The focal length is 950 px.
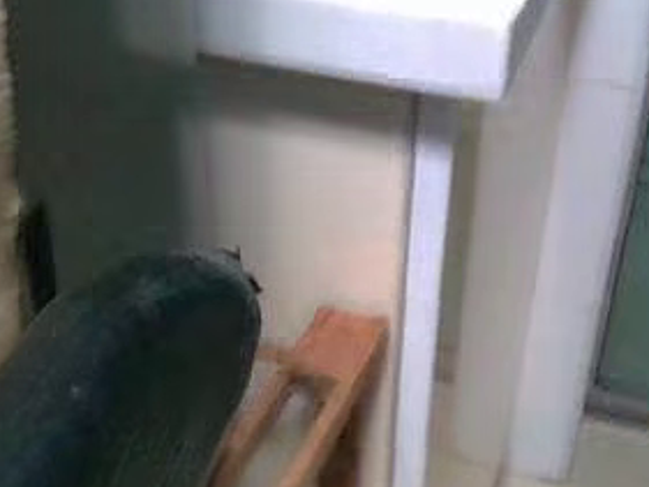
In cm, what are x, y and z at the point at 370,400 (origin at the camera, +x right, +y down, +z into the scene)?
(2.3, 7.4, 44.8)

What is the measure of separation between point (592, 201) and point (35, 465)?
852mm

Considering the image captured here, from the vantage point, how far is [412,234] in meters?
0.411

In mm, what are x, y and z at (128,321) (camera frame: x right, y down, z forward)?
(-16, 6, 82)

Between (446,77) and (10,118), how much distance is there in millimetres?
179

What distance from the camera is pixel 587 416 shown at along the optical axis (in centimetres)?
114.7

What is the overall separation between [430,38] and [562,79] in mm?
498

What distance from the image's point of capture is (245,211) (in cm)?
42.1

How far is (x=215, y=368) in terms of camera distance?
0.094 metres

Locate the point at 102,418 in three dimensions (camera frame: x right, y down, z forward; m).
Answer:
(-0.016, 0.013, 0.073)

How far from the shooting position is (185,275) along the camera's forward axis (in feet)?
0.303

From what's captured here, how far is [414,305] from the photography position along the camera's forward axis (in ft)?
1.407

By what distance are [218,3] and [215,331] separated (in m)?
0.288

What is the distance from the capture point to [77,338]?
7.9cm

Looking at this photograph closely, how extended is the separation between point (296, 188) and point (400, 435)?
0.137 meters

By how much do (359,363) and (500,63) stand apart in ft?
0.486

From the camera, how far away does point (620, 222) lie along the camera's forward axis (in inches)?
34.86

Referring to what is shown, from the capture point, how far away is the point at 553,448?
1.020 m
